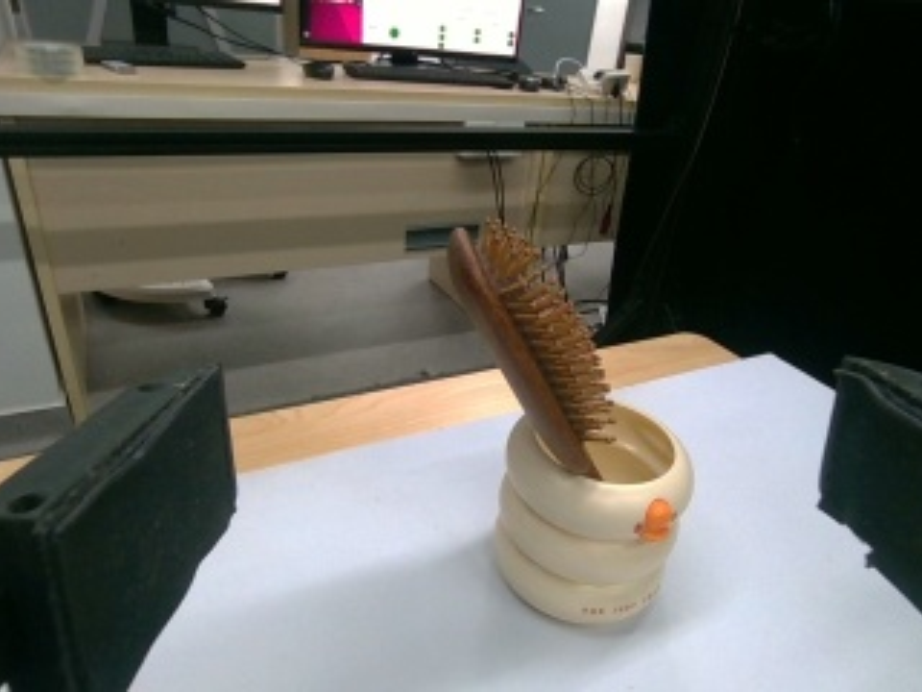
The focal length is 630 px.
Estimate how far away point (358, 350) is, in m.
1.84
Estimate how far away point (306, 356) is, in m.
1.78
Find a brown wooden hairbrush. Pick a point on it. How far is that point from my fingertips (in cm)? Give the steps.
Where the fingertips would meet: at (515, 387), depth ≈ 11.4 cm
Brown wooden hairbrush: at (517, 307), depth ≈ 26.2 cm
Ahead = object depth - fingertip depth = 26.2 - 11.4 = 14.8 cm
Right of the fingertips ≈ 1.3 cm
Down from the fingertips ≈ -2.4 cm
Straight-line distance = √(ahead² + right² + down²) = √(14.8² + 1.3² + (-2.4)²) = 15.0 cm
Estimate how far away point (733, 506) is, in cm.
45.2
